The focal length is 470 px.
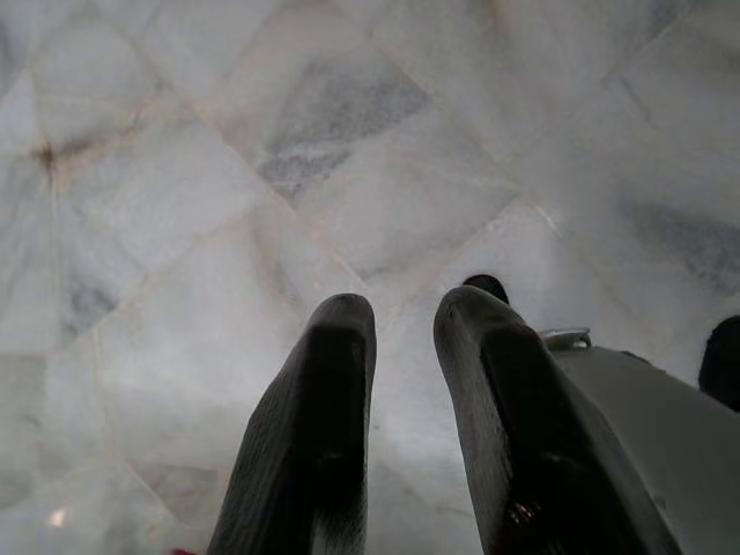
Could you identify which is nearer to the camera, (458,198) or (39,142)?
(458,198)

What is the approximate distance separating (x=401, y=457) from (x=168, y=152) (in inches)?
22.84

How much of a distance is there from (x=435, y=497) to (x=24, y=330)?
0.710m

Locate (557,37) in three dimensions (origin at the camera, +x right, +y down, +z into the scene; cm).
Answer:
(25.3, -32.7, 64.2)

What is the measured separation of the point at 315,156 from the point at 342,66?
136 millimetres

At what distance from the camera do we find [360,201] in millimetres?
683

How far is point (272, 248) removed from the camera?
2.311ft

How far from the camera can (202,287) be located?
2.371ft

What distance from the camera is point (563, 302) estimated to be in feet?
2.113

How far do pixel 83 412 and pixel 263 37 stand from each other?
0.658 m

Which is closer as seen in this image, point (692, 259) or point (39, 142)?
point (692, 259)

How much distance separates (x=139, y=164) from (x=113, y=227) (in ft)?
0.352

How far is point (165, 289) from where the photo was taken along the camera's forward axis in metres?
0.732

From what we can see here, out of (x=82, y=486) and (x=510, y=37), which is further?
(x=82, y=486)

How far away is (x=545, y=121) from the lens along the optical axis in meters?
0.645

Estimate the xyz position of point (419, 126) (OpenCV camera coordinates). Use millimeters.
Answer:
(65, -212, 669)

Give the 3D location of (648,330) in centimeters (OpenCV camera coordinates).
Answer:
(37.0, 7.3, 63.0)

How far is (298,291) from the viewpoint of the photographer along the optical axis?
0.700m

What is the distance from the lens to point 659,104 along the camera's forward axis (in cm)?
62.6

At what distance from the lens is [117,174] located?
74.0 centimetres

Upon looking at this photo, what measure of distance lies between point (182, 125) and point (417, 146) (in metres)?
0.364
